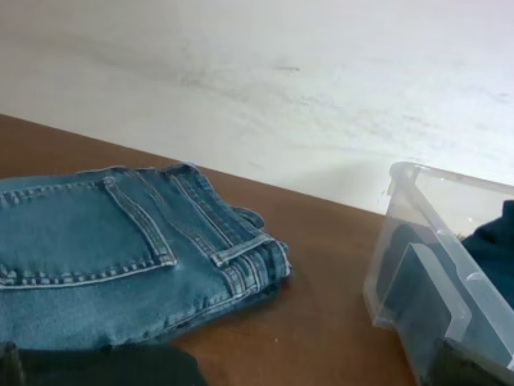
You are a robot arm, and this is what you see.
Operator: If the image were mistakenly rotated a full 360 degrees, which side of centre would the teal garment at pixel [508, 254] land on, left or right?
Robot: right
Operator: Would nudging the camera leftward bring the jeans at pixel [90, 259] closer to the middle of the view?
Robot: yes
Operator: After spinning the image a half circle, would the teal garment at pixel [508, 254] lie left or right of centre?
Robot: left
